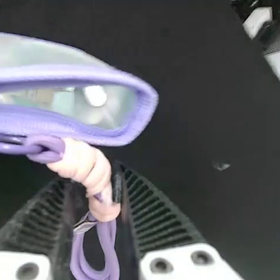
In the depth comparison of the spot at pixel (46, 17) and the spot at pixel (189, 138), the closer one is the spot at pixel (46, 17).
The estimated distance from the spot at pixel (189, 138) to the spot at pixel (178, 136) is 0.017 m.
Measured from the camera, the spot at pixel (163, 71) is 0.346 m away.
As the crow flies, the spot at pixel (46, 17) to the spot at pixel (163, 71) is 0.154 m.
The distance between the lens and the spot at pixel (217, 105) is 0.377 m.
